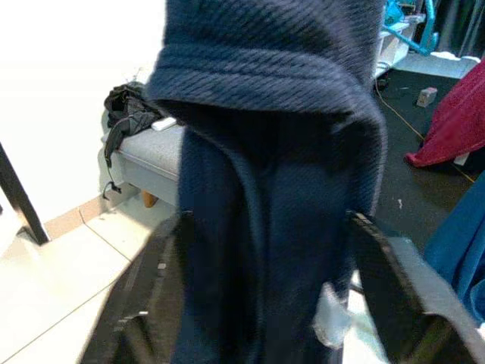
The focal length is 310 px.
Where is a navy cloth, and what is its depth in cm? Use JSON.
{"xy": [265, 79], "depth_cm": 7.6}
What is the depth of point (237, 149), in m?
0.099
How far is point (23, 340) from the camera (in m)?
0.843
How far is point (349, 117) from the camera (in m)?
0.087
